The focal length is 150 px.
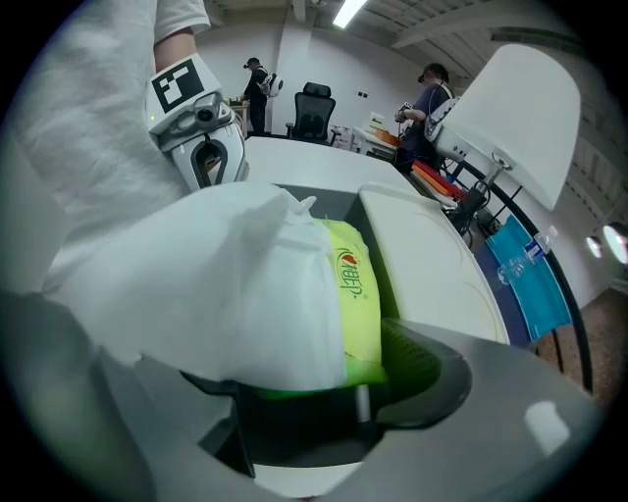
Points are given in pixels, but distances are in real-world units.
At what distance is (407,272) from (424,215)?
0.112m

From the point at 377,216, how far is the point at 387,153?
1.336m

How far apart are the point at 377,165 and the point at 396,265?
53.5 centimetres

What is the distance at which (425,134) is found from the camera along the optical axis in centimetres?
64.6

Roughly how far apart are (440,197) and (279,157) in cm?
54.6

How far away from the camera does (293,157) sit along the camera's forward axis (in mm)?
395

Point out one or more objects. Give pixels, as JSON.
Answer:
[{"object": "loose white sheet", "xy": [235, 284]}]

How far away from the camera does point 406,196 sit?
0.583 ft

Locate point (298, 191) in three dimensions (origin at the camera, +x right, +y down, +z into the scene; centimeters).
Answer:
(-2.0, -7.1, 17.6)

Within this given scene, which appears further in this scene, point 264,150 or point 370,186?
point 264,150

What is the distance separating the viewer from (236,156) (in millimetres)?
148

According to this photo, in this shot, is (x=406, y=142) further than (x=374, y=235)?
Yes

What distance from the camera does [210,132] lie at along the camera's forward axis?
12.9 centimetres

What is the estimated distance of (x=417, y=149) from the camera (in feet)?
2.455

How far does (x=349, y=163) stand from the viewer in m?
0.441

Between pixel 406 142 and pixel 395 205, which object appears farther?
pixel 406 142

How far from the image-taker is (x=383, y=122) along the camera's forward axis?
112.5 centimetres

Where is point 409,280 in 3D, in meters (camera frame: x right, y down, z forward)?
(0.076, 0.026, 0.106)
